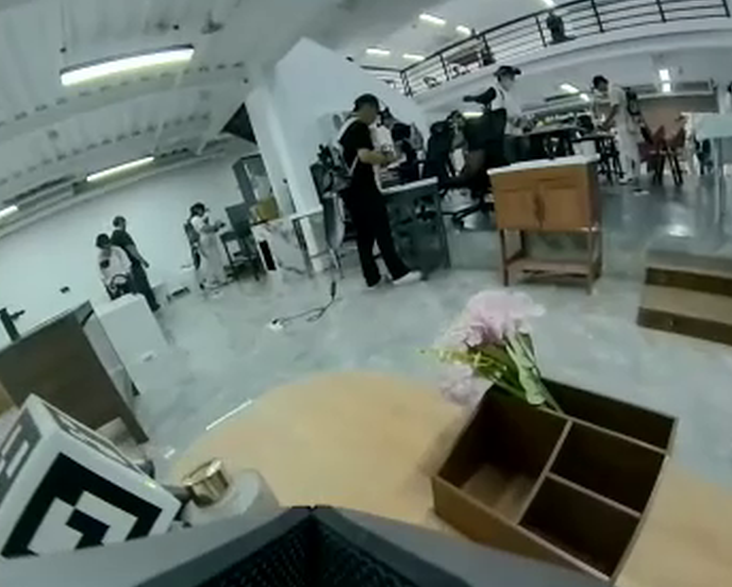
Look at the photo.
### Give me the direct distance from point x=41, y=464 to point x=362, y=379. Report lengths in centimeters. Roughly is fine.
roughly 56 centimeters

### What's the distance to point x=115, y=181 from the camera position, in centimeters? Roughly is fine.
roughly 429 centimeters

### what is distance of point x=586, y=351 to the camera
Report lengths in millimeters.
roughly 1250 millimeters

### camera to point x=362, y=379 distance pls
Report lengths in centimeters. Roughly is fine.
roughly 61 centimeters

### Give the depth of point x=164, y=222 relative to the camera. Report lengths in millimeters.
roughly 4699 millimeters

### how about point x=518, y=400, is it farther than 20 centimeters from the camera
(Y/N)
Y

